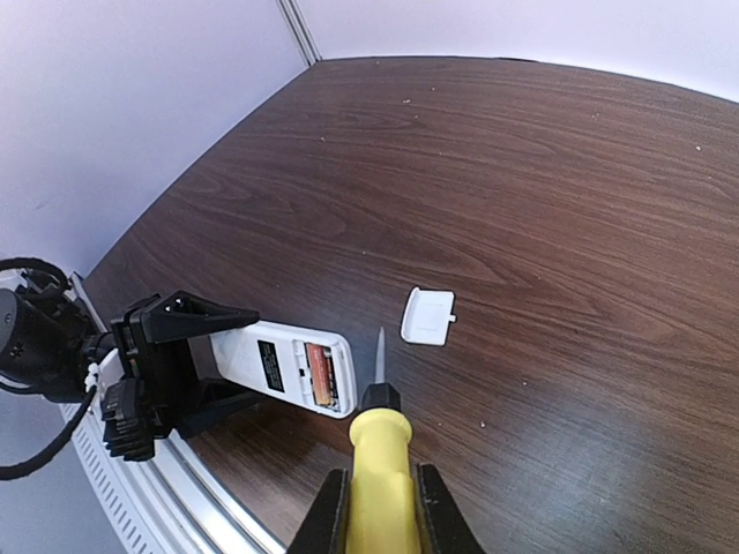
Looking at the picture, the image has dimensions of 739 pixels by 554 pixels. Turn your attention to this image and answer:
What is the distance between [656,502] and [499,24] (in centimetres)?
67.8

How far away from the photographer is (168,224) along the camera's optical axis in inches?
22.10

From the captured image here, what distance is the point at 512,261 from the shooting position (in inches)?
12.83

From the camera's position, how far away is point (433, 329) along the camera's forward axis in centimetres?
30.7

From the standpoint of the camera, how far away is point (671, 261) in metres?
0.271

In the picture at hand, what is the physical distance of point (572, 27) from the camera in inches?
18.66

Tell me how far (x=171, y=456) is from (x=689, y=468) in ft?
1.383

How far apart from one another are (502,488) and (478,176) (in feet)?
1.012

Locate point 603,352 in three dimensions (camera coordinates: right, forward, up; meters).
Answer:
(0.168, 0.251, -0.057)

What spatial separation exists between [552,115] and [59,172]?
2.537 feet

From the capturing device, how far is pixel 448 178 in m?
0.416

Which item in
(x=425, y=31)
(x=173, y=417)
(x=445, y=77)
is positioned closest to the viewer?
(x=173, y=417)

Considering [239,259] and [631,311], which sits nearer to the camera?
[631,311]

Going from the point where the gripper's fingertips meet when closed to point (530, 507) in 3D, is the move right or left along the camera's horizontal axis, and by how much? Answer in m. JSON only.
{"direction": "right", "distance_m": 0.097}

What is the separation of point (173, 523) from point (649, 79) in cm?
80.7

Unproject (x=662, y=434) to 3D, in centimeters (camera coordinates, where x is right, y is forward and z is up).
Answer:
(19.4, 20.0, -10.8)

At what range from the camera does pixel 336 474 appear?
0.279ft

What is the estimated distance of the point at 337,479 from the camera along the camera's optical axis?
3.28 inches

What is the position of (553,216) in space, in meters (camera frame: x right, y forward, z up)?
(0.168, 0.340, 0.055)

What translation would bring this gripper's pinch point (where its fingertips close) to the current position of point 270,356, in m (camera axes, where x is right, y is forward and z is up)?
(-0.070, 0.155, 0.001)

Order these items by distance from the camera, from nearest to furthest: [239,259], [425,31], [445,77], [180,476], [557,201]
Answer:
[180,476]
[557,201]
[239,259]
[445,77]
[425,31]

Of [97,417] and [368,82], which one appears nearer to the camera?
[97,417]

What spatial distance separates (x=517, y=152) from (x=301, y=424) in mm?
358

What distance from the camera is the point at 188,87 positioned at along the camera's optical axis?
25.55 inches

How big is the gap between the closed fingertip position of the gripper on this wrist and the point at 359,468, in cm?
0.8

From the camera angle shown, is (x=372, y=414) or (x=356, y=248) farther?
(x=356, y=248)

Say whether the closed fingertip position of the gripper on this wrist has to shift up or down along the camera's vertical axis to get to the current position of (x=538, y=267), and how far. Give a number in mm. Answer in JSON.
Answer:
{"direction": "up", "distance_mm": 61}
